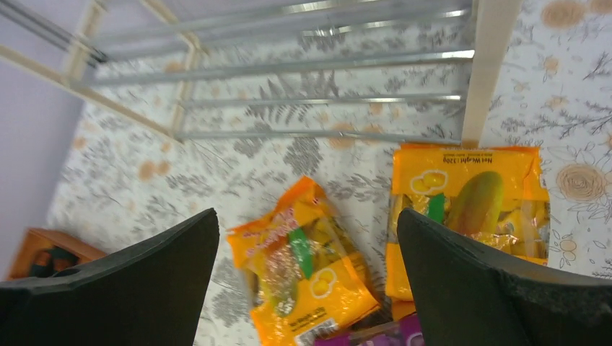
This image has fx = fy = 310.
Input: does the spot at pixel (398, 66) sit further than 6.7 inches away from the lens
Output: Yes.
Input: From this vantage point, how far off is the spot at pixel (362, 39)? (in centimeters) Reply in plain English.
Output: The z-distance from the camera to the spot at pixel (362, 39) is 45.1 centimeters.
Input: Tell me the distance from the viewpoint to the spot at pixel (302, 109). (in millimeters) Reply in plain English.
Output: In camera coordinates, the spot at pixel (302, 109) has a depth of 458 millimeters.
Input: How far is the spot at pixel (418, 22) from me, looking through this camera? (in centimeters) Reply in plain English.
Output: The depth of the spot at pixel (418, 22) is 42.5 centimeters.
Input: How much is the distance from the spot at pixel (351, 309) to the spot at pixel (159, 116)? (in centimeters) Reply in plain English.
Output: As the crow flies, the spot at pixel (351, 309) to the spot at pixel (159, 116) is 48.0 centimeters.
